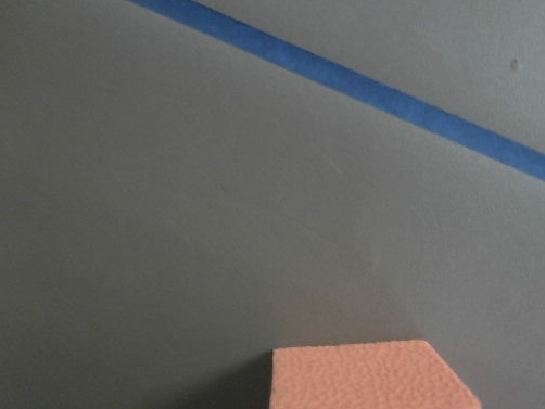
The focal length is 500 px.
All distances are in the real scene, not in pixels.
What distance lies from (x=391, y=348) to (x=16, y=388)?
0.145m

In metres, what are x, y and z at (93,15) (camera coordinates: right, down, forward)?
(-0.068, -0.072, 0.194)

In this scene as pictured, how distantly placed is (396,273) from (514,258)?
0.155ft

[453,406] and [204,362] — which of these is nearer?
[453,406]

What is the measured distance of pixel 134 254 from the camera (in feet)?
0.650

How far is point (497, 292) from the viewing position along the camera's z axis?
0.197m

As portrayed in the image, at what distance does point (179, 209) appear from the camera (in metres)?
0.197

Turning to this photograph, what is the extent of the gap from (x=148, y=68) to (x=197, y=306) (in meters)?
0.094

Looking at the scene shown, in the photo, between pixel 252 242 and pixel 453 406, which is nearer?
pixel 453 406

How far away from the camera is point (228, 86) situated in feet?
0.640

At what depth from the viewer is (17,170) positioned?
0.197 m

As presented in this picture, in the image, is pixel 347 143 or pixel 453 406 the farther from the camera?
pixel 347 143

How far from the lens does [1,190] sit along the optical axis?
197 millimetres

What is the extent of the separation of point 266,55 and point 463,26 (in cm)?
7.8

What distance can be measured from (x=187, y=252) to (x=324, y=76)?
0.284ft

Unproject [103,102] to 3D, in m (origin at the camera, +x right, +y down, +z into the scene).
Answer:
(-0.065, -0.039, 0.196)

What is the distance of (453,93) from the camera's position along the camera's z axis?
0.637 feet

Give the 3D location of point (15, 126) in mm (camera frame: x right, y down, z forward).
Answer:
(-98, -30, 196)

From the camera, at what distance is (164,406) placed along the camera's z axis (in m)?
0.200

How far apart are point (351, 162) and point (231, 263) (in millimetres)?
61

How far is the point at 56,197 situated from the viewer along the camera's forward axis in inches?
7.77
